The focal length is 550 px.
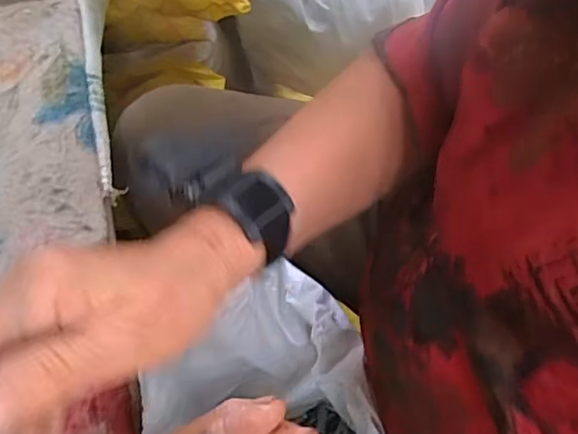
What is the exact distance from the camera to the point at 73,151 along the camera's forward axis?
1.354 feet

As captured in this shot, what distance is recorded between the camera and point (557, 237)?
21.4 cm

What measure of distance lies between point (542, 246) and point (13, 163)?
0.367m

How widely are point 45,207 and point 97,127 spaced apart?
8.1cm

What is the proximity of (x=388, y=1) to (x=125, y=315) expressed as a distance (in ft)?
2.332

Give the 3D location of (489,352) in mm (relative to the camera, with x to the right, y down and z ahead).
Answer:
(92, 60, 254)

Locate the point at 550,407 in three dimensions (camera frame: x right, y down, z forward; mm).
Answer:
(108, 77, 231)

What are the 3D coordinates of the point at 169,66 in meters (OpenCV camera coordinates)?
(-0.170, -0.219, 0.778)

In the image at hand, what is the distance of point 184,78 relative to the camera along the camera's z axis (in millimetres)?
786

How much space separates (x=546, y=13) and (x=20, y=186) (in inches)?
14.21

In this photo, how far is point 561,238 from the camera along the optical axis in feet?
0.700

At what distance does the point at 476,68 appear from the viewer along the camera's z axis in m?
0.240

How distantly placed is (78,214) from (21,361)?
18.6 centimetres

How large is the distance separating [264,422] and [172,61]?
2.074ft

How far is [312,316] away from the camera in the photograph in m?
0.445

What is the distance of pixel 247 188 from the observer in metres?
0.299

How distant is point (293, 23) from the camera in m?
0.813

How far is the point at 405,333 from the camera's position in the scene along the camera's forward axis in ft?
1.084
